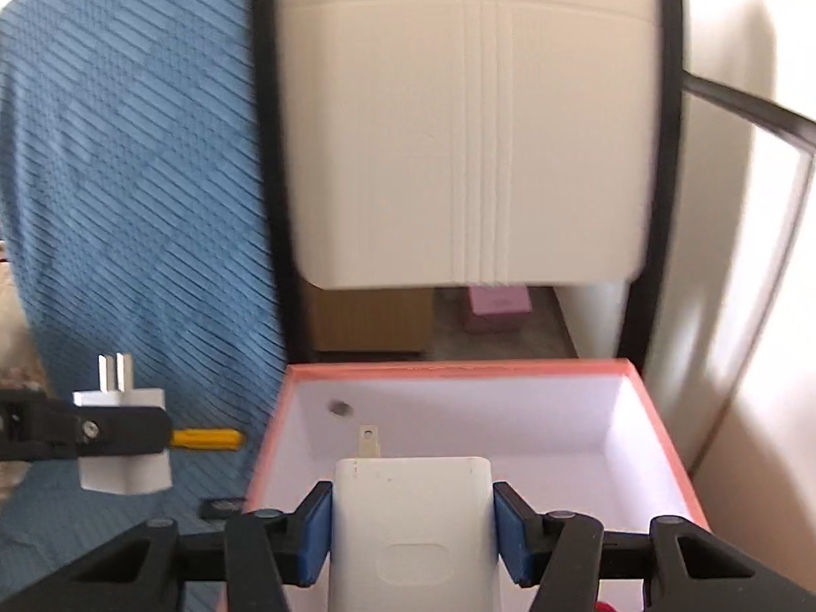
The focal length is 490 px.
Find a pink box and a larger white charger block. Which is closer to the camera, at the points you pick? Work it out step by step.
Pink box: pixel (663, 445), depth ≈ 33.6 cm
Larger white charger block: pixel (412, 535), depth ≈ 11.2 cm
Depths: 11.2 < 33.6
Closer to the camera: larger white charger block
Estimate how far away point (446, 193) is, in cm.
31.3
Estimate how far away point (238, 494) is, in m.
0.457
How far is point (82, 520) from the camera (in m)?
0.427
